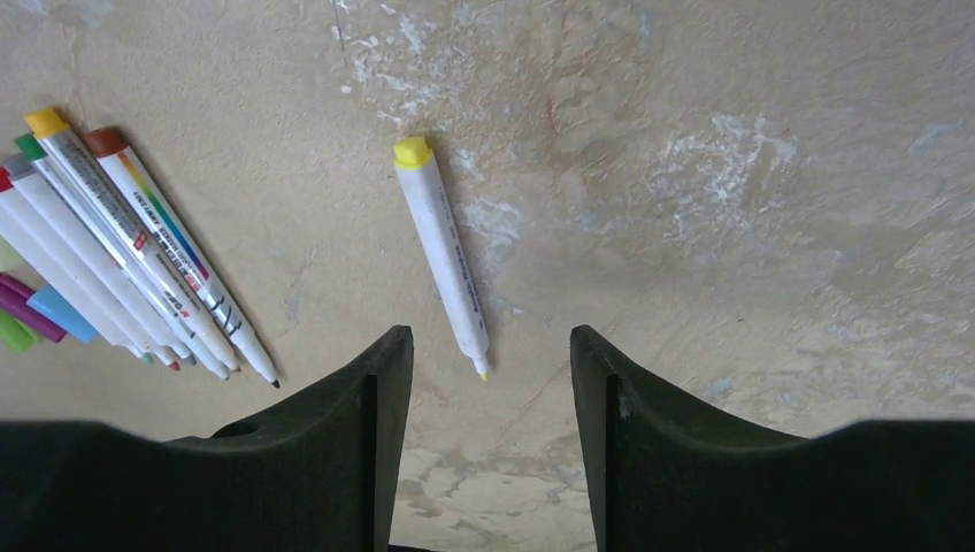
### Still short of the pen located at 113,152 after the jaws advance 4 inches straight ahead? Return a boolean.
False

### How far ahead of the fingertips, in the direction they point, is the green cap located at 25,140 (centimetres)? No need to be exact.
6

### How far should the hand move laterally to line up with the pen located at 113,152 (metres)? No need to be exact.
0.13 to the left

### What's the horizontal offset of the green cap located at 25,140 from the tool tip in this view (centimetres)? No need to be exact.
16 to the left

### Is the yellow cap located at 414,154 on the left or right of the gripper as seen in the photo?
left

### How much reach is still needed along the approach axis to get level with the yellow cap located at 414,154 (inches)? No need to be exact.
2

